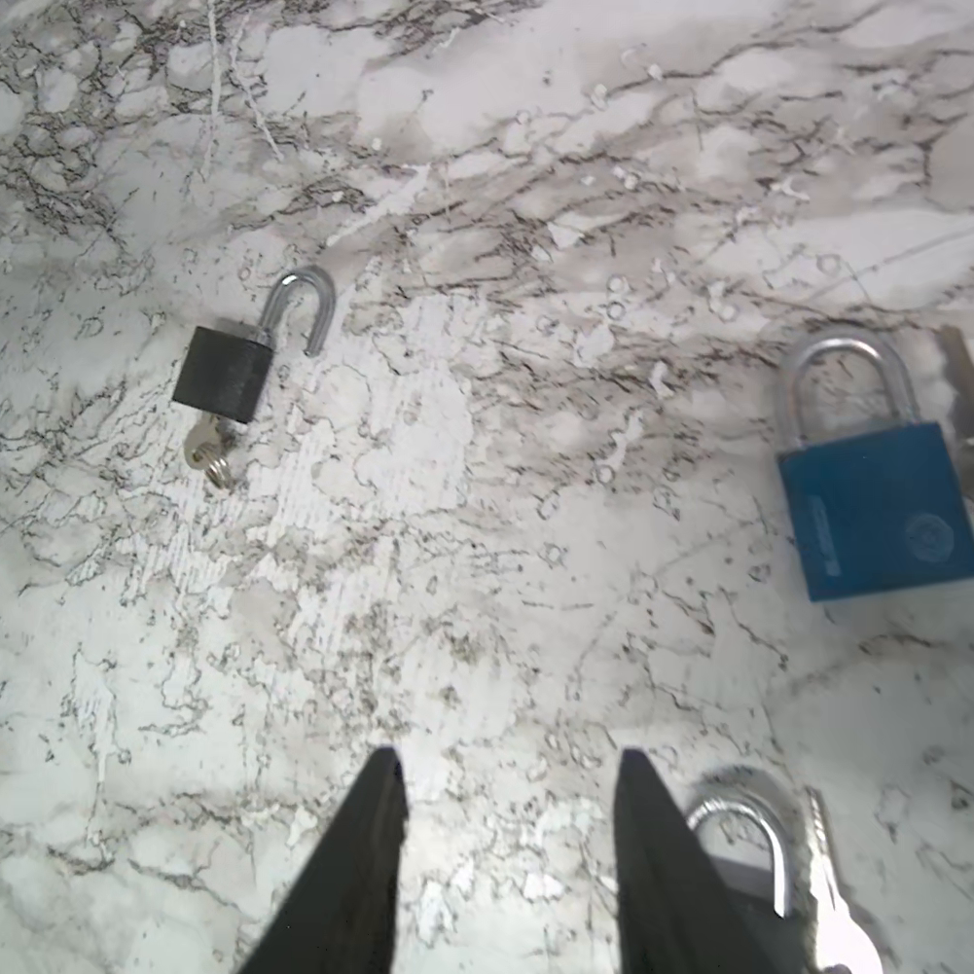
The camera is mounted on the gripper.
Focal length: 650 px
Passing an item from the spot of the dark padlock at (225, 364) to the spot of the key at (847, 964), which image direction does it move: left or right?

Right

Someone sharing the camera's viewpoint is told to glance toward the dark padlock at (225, 364). With 12 o'clock straight ahead, should they glance nearer 3 o'clock or 9 o'clock?

9 o'clock

Which way, right or left, should you tell someone standing in front of the camera and facing it to turn so the key at (847, 964) is straight ahead?

Left

If they were matching objects, which would take up more pixels in this wrist-camera shot, the dark padlock at (225, 364) or the key at (847, 964)?

The key

